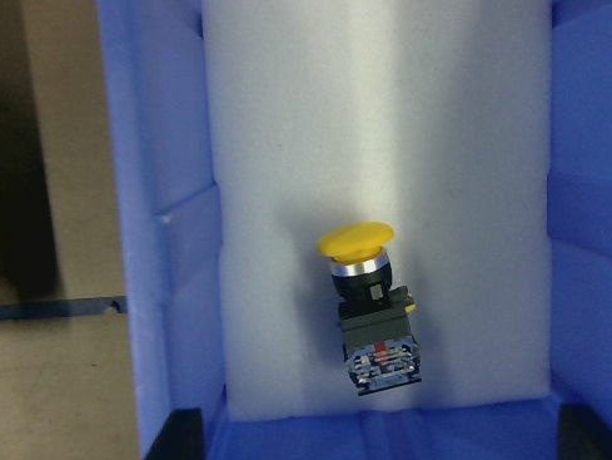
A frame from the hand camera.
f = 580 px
Query: is the yellow-capped button at 369,305 behind point 123,355 depth-wise
1. No 2. Yes
Result: 1. No
Query: What's the distance from my viewpoint to point 578,153?
1. 48.9 centimetres 2. 26.6 centimetres
Result: 2. 26.6 centimetres
Query: Find the real distance, not the image one, between the yellow-capped button at 369,305 and point 212,64.
1. 41.8 centimetres 2. 72.1 centimetres 3. 24.3 centimetres 4. 14.1 centimetres
Result: 4. 14.1 centimetres
Query: How far away does point 506,204 sit from the point where this was shot?
1. 72.3 centimetres 2. 29.8 centimetres 3. 46.4 centimetres
Result: 2. 29.8 centimetres
Query: Which is at less depth: point 212,64 or point 189,223?
1. point 212,64 2. point 189,223
Result: 2. point 189,223
